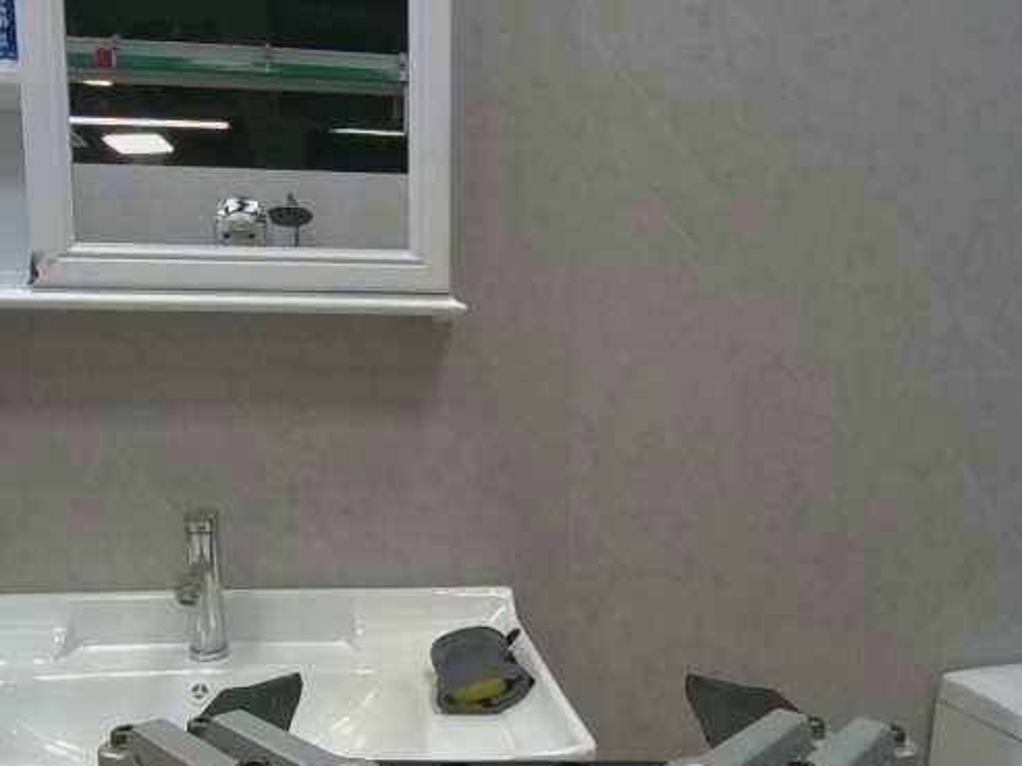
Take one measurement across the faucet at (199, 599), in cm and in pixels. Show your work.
Physical size ≈ 19.8 cm
Endpoints: (193, 509), (204, 660)
Size in the image = √((204 - 193)² + (660 - 509)²) = 151 px
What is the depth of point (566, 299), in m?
1.109
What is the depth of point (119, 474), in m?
1.075
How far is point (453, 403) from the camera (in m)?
1.113
